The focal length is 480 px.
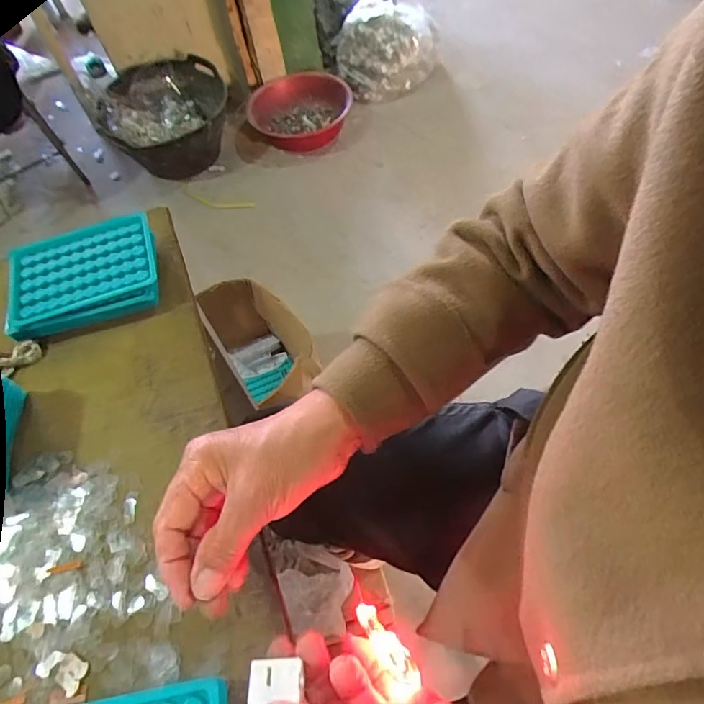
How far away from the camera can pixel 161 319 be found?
1.403 feet

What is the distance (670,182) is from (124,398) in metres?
0.383

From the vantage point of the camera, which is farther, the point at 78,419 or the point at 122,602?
the point at 78,419

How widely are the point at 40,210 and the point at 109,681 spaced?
1658 millimetres

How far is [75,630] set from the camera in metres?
0.304

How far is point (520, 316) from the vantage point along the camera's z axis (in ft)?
1.074

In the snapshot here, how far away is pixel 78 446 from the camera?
14.50 inches

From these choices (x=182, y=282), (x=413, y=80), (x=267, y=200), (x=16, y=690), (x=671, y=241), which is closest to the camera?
(x=671, y=241)

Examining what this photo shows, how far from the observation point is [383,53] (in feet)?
5.324

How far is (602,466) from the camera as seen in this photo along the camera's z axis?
0.196 m

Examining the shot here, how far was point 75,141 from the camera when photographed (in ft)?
6.238

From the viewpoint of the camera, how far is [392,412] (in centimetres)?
31.0

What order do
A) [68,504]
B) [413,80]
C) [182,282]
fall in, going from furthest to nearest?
[413,80] → [182,282] → [68,504]

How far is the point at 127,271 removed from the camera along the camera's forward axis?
0.432 metres

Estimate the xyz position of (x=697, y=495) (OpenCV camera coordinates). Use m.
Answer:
(0.126, 0.052, 0.175)

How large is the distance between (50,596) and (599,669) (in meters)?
0.321

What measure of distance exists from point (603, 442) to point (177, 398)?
1.012 ft

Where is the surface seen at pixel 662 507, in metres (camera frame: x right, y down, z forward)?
(0.117, 0.058, 0.181)

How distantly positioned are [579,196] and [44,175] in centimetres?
176.3

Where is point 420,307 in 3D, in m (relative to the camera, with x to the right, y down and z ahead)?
(0.044, -0.029, 0.308)

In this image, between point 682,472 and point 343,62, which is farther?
point 343,62

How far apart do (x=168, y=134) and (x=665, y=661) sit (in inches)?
65.56

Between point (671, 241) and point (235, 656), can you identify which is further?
point (235, 656)
